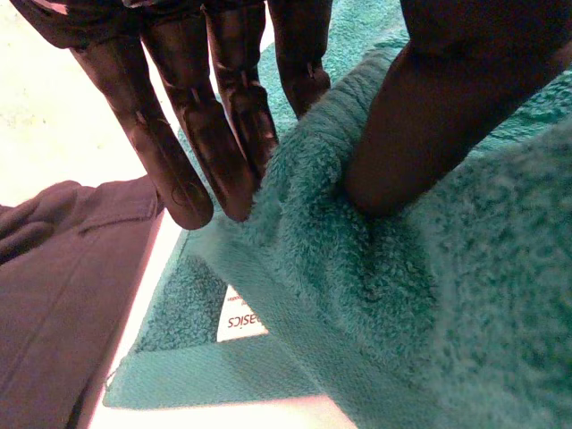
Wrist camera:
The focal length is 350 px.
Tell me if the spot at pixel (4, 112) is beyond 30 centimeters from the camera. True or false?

True.

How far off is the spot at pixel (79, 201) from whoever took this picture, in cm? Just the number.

24.5

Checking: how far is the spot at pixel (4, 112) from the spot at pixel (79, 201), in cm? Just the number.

29.9

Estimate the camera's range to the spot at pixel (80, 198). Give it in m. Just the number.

0.245

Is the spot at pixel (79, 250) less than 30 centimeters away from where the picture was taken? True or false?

True.

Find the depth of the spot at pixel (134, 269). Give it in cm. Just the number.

18.2

